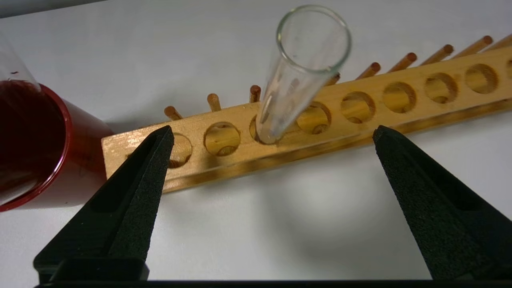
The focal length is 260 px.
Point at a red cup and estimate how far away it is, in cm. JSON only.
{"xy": [52, 166], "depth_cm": 15.2}
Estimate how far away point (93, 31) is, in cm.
27.0
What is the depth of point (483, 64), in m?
0.17
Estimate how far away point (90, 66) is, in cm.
26.1
